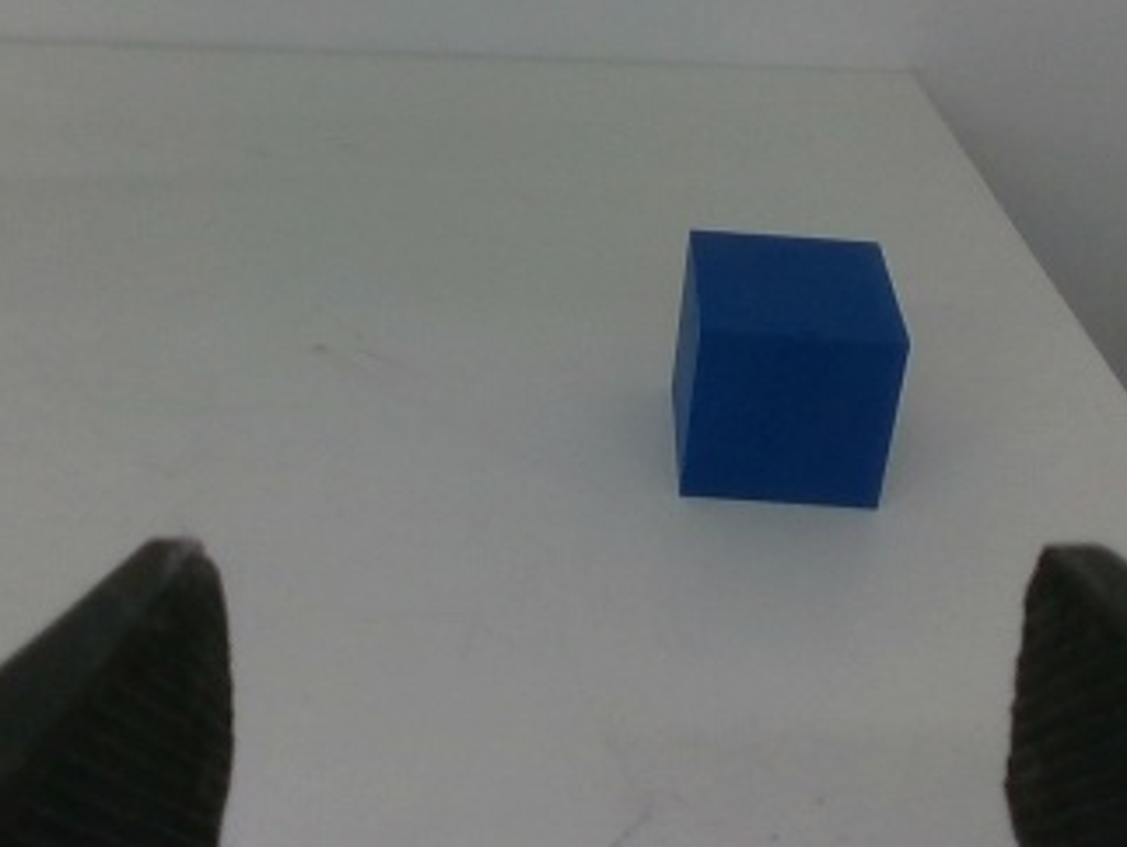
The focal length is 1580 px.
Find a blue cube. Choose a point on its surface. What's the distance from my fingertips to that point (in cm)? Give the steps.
Where the fingertips would meet: pixel (624, 659), depth: about 11.9 cm
Blue cube: pixel (785, 365), depth: about 37.0 cm
Forward = object depth - fingertip depth = 37.0 - 11.9 = 25.1 cm
Right of the fingertips: about 5.3 cm
Down from the fingertips: about -0.1 cm
Straight-line distance = sqrt(forward^2 + right^2 + down^2) = sqrt(25.1^2 + 5.3^2 + (-0.1)^2) = 25.7 cm
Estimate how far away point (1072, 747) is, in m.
0.105
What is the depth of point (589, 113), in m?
0.606
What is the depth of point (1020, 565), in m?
0.377
